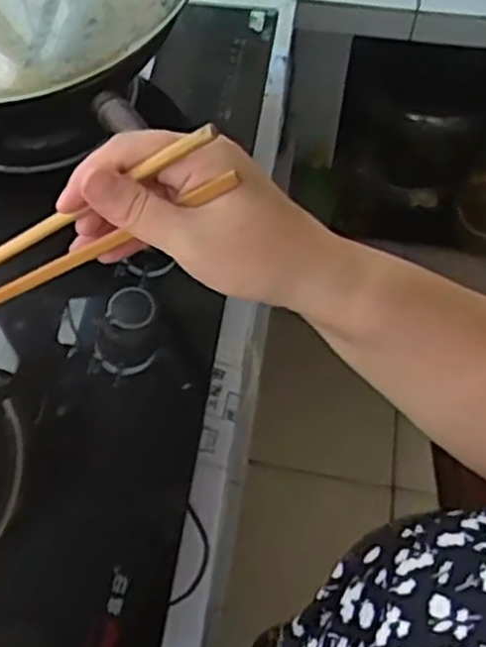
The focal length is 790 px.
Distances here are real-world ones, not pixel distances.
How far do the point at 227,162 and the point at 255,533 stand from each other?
3.812 ft

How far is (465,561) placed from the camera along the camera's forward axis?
1.072 ft

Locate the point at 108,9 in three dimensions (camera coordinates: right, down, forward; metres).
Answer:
(-0.105, -0.246, 0.588)

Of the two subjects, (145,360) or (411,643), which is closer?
(411,643)

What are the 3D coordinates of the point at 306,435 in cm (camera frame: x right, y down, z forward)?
(10.6, 18.7, 139.3)

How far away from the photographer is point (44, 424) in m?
0.618

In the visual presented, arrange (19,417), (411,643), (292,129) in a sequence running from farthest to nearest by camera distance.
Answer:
(292,129) > (19,417) > (411,643)

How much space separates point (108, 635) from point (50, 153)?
422 millimetres

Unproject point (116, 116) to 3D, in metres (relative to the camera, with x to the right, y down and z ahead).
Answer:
(-0.094, -0.153, 0.566)

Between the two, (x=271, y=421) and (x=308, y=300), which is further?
(x=271, y=421)

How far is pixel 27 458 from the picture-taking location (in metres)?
0.605

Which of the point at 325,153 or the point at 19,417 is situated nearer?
the point at 19,417

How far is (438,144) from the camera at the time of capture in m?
1.460

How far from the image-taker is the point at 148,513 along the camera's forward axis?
0.621 m

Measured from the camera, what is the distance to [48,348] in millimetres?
647

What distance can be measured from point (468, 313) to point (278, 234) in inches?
4.15

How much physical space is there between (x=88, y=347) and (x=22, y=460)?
0.341ft

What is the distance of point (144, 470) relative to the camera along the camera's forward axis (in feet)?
2.071

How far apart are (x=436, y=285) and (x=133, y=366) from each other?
1.038 feet

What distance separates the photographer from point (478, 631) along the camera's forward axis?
0.294 meters

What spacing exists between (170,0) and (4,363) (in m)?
0.316

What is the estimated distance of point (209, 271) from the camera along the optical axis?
0.342 m

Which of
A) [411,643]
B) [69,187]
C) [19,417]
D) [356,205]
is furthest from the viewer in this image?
[356,205]
